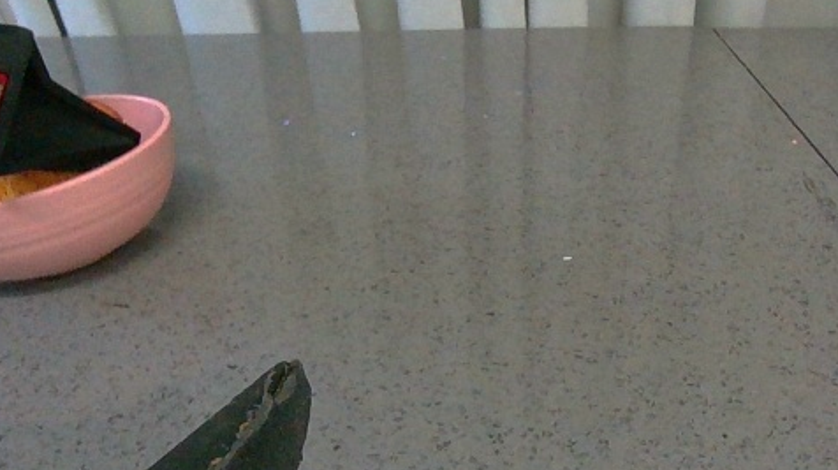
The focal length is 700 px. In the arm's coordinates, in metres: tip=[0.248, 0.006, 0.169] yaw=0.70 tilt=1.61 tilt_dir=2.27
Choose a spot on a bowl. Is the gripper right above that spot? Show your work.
Bowl: at (48, 199)
Spot straight below the gripper: below the picture
Gap right in the picture ≈ -0.201 m
Gap up in the picture ≈ 0.174 m
Picture right, in the arm's axes = (cos(yaw), sin(yaw)) = (cos(0.70), sin(0.70)) = (0.765, 0.644)
Picture up, in the arm's axes = (-sin(yaw), cos(yaw)) = (-0.644, 0.765)
Move = gap right × picture right + gap up × picture up = -0.201 × (0.765, 0.644) + 0.174 × (-0.644, 0.765) = (-0.266, 0.004) m
Goal = tip + move = (0.248, 0.006) + (-0.266, 0.004) = (-0.018, 0.010) m
Length of the move = √((-0.266)² + 0.004²) = 0.266 m
Lined up (within 0.02 m)? 0.266 ≥ 0.02, so no
